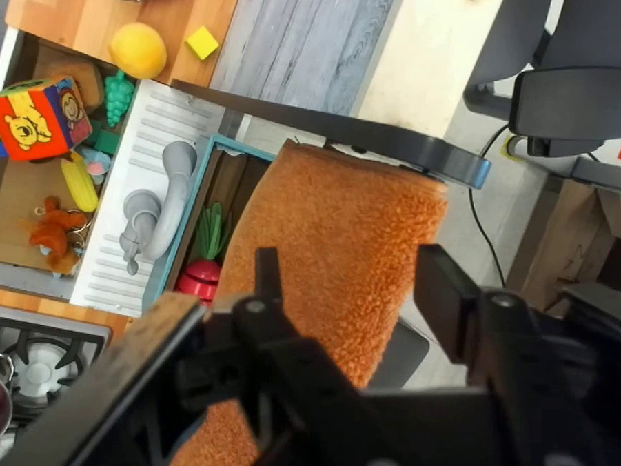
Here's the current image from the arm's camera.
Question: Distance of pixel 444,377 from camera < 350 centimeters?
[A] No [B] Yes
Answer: B

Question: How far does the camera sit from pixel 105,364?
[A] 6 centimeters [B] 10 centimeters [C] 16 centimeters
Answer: B

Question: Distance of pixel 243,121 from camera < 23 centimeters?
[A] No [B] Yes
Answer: A

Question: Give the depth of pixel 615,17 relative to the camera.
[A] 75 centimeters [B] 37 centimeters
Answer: A

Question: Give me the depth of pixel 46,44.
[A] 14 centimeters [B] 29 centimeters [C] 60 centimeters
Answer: C

